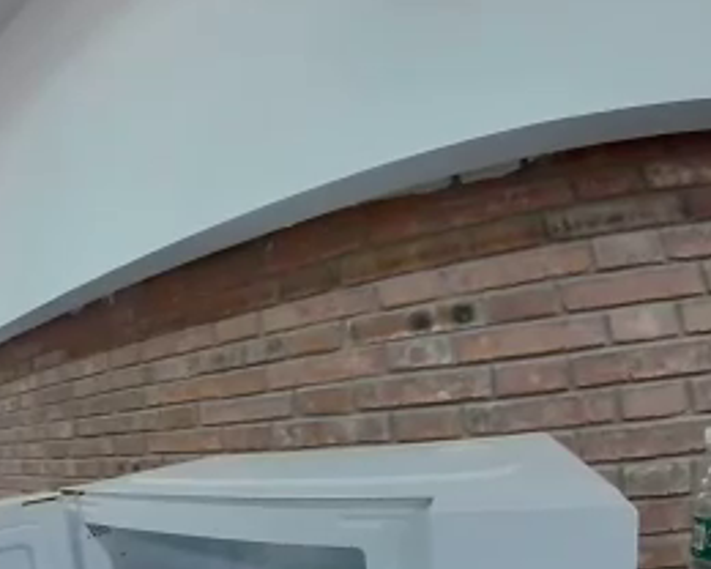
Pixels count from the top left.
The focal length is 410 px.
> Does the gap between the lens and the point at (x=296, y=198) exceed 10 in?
yes
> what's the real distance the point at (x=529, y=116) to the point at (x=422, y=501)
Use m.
~0.592 m
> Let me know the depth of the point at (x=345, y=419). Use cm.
Estimated at 72.3 cm.
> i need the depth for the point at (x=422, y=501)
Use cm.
I'd say 20.8 cm.
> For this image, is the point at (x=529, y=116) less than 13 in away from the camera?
no
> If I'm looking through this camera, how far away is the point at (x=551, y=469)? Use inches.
9.5 in, roughly.
